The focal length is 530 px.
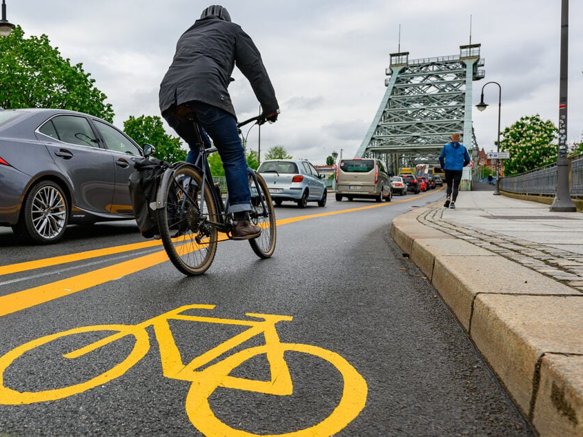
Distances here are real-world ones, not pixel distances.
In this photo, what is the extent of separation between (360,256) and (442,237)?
865mm

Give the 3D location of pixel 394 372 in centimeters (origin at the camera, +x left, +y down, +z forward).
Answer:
(-40, 59, 205)

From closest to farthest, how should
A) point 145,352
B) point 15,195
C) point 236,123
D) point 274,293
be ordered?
point 145,352, point 274,293, point 236,123, point 15,195

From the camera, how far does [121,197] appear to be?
6538mm

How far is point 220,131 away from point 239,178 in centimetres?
42

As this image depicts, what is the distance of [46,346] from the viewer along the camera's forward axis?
2.23m

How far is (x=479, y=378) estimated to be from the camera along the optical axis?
2011 mm

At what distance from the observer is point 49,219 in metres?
5.57

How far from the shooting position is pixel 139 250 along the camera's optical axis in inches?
213

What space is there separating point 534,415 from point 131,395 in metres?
1.28

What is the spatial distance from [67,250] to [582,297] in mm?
4497

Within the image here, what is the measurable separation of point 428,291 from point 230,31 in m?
2.34

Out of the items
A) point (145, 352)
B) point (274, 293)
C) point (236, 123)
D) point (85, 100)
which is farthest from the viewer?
point (85, 100)

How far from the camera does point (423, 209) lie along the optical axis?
13011mm

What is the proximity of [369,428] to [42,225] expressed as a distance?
4.85 meters

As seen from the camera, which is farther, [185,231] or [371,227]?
[371,227]

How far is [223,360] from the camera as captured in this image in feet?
6.91

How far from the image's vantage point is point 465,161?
13.0m

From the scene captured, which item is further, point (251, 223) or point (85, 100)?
point (85, 100)

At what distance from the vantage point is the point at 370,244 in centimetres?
648

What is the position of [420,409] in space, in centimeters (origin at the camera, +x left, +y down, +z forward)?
(-42, 62, 174)

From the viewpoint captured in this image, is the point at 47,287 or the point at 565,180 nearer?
the point at 47,287

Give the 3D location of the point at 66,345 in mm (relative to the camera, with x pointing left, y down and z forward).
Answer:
(961, 544, 2245)
